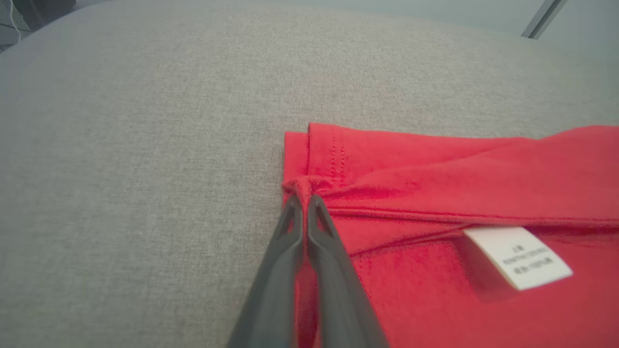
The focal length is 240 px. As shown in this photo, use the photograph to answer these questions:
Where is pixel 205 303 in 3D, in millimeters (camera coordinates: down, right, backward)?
(58, -43, -100)

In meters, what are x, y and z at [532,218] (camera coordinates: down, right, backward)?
(0.024, 0.108, -0.107)

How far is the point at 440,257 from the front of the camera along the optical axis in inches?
4.33

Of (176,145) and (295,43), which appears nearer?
(176,145)

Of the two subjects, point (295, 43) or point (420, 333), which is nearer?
point (420, 333)

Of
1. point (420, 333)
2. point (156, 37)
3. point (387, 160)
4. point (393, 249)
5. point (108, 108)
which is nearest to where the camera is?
point (420, 333)

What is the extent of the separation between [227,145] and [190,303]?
0.084 metres

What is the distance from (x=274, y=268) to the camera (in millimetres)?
66

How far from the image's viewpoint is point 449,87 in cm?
19.6

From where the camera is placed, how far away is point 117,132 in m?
0.144

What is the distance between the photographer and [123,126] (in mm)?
147

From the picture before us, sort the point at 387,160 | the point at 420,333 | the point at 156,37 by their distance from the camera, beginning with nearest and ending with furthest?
the point at 420,333
the point at 387,160
the point at 156,37

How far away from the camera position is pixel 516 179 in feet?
0.410

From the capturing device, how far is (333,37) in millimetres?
239

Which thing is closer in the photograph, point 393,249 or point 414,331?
point 414,331

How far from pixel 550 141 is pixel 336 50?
0.178m

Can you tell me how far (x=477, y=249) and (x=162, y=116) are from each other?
7.64 inches

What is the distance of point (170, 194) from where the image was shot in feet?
0.404

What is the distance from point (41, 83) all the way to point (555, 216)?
0.340 m

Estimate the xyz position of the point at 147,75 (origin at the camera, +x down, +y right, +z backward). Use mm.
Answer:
(-70, -121, -179)

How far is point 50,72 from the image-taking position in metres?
0.180

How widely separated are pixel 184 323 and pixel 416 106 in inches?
7.54

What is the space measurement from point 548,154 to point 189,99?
23.7 cm
